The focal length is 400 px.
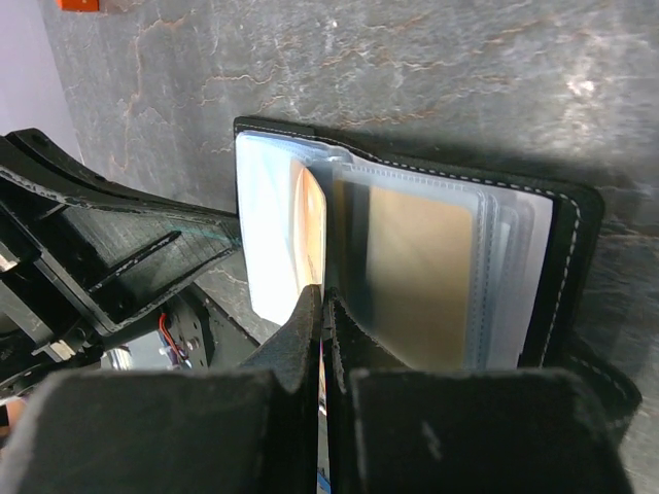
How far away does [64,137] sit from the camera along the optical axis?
20.81 inches

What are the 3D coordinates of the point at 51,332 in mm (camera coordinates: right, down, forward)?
(-121, 37, 175)

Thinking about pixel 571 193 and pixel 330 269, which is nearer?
pixel 571 193

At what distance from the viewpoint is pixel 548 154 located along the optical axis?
96mm

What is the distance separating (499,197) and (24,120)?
599mm

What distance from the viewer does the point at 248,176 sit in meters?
0.18

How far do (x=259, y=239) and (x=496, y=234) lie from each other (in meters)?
0.12

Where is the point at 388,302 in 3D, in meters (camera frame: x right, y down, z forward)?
(0.021, 0.018, 0.137)

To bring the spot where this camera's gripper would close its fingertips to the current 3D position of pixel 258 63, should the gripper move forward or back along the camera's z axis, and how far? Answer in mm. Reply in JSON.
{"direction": "forward", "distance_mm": 19}

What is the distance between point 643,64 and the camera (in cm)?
7.8

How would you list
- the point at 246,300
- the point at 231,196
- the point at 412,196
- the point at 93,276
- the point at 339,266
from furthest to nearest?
the point at 246,300 > the point at 231,196 > the point at 93,276 > the point at 339,266 > the point at 412,196

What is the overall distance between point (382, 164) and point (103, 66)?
309 mm

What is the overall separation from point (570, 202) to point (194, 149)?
0.697 feet

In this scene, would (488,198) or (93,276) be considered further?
(93,276)

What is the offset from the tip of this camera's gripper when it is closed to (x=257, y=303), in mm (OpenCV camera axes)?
(-33, 10, 54)

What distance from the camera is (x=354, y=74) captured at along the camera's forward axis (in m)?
0.13

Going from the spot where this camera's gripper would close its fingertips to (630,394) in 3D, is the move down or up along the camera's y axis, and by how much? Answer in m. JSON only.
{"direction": "down", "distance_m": 0.018}

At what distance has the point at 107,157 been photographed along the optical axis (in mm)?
403

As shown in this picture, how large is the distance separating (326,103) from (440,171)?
58 mm

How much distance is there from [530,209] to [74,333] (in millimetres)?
190

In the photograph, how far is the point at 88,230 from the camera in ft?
0.62

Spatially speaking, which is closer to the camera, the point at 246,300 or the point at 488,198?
the point at 488,198

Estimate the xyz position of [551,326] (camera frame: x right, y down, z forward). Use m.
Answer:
(0.054, 0.019, 0.097)

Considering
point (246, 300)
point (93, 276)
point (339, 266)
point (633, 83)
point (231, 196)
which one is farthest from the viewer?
point (246, 300)

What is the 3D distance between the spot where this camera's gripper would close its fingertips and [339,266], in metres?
0.01

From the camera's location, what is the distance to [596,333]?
0.10 m

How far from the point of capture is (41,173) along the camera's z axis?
17.7cm
